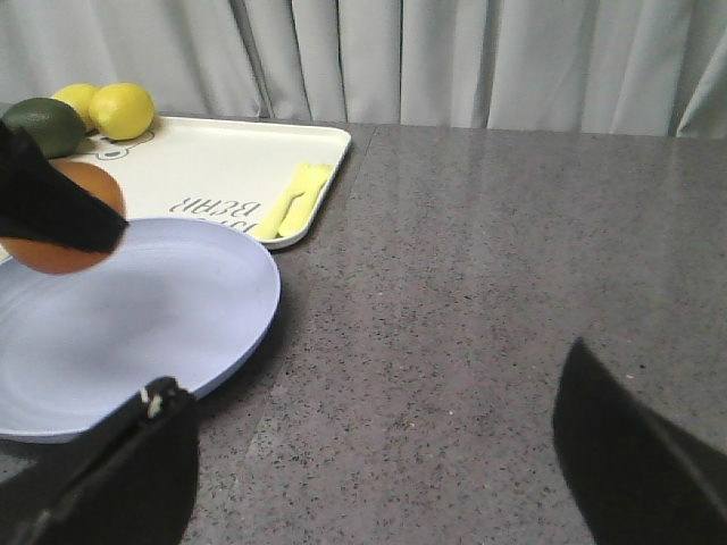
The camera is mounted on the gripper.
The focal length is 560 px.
[request] Relative to the gripper, how far over to the left or right is the orange located at (49,258) in centimeters?
[reply] 18.0 left
[request] How far in front of the end effector tip, along its axis, is the plate located at (180,305) in centimeters?
[reply] 28.4
[request] how much further does the gripper need to advance to be level with the orange located at (49,258)
Answer in centimeters.
[reply] 19.9
[request] Sideways distance, fingertips to the plate located at (180,305) in centimeters?
[reply] 14.1 left
